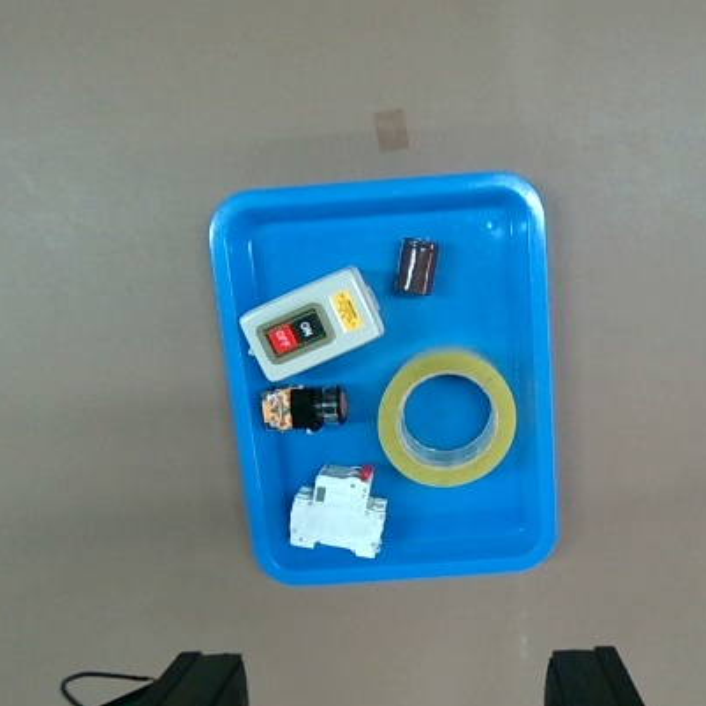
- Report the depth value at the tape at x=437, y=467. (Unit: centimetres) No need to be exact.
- 56 cm
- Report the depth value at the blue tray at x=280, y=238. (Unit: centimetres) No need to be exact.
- 56 cm
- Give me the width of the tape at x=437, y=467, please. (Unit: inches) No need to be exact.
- 4 in
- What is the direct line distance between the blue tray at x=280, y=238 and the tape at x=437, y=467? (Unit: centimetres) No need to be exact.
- 23 cm
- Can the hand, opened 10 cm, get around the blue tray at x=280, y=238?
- no
